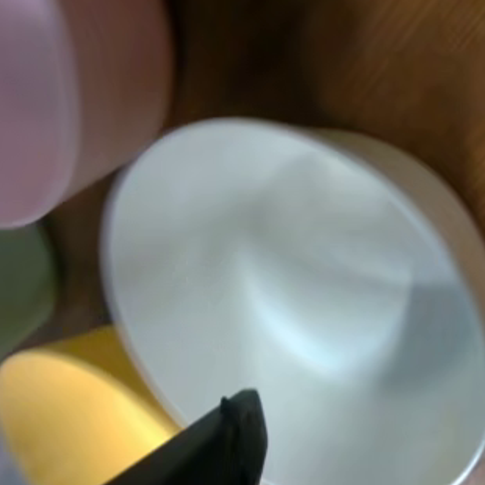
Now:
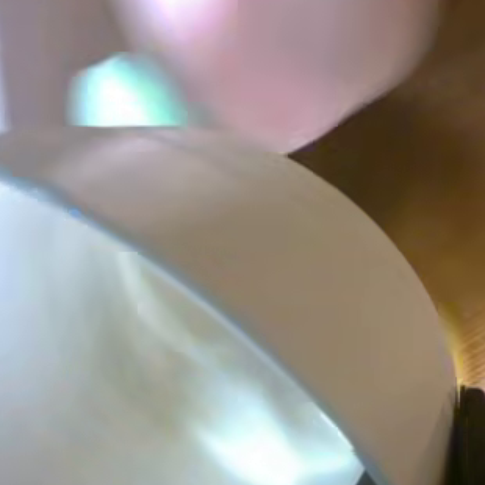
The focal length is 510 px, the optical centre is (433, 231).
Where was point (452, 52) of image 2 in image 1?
[185, 117]
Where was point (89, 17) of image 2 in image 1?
out of view
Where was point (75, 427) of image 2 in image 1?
out of view
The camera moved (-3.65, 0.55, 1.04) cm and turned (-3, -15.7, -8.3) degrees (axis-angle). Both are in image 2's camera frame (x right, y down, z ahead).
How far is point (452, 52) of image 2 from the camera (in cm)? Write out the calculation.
Match in image 1: (185, 117)
Lens distortion: small
Without the rotation = (185, 117) rotated by (3, 15.7, 8.3) degrees = (357, 77)
Disparity in x = 357 − 452 = -95 px
Pixels from centre = 357 − 433 = -76 px
Depth = (focal length × move right − pixels from centre × move ahead) / disparity = (510 × (-3.65) − (-76) × 1.04) / (-95) = (-1861.5 − (-79.04)) / (-95) = -1782.46 / (-95) = 18.8 cm
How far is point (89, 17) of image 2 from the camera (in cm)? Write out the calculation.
Match in image 1: out of view, so can't triangulate
Depth by eye ≈ 36.6 cm
